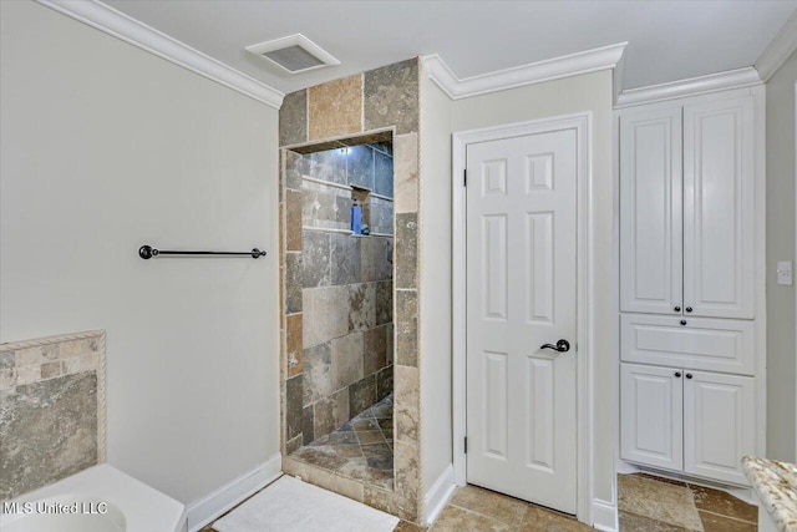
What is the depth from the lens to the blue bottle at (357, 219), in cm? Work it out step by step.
Opposite edges: (356, 201), (356, 234)
Actual size parallel to the image plane ~ 25.7 cm
Apparent size = 234 - 201 = 33 px
Focal length ~ 410 px
Distance = focal length * actual size / apparent size = 410 * 25.7 / 33 = 319.3 cm
